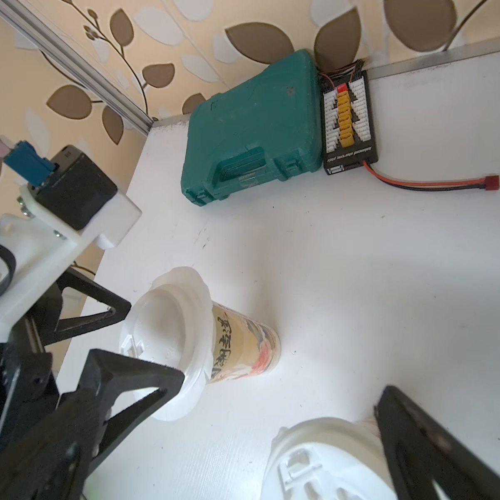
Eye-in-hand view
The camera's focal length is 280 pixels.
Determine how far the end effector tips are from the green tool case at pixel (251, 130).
About 41.5 cm.

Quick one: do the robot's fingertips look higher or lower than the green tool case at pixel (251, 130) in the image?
Lower.

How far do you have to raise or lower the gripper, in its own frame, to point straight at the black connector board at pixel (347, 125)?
Up: 5.3 cm.

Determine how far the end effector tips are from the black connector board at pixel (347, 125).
About 39.1 cm.

